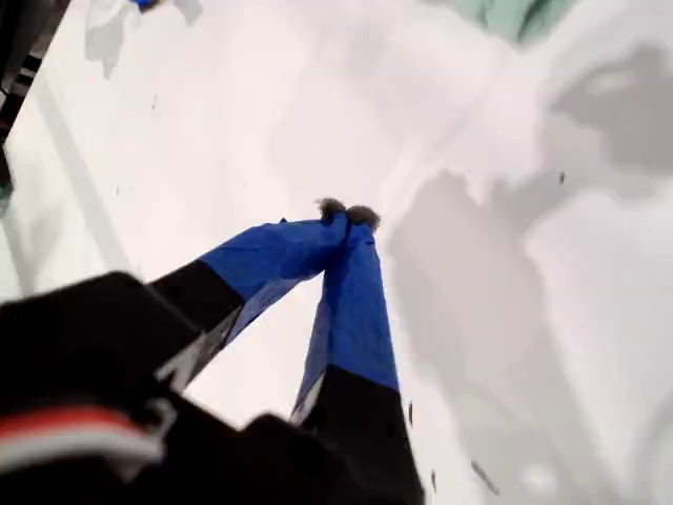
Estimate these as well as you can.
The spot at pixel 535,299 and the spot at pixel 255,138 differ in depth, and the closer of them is the spot at pixel 535,299.
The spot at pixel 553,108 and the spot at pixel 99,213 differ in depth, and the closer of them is the spot at pixel 553,108.
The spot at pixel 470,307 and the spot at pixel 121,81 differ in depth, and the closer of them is the spot at pixel 470,307.
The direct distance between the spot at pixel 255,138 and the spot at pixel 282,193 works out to 1.7 inches.
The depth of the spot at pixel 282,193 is 12.4 inches.
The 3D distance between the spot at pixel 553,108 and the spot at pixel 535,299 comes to 3.1 inches.
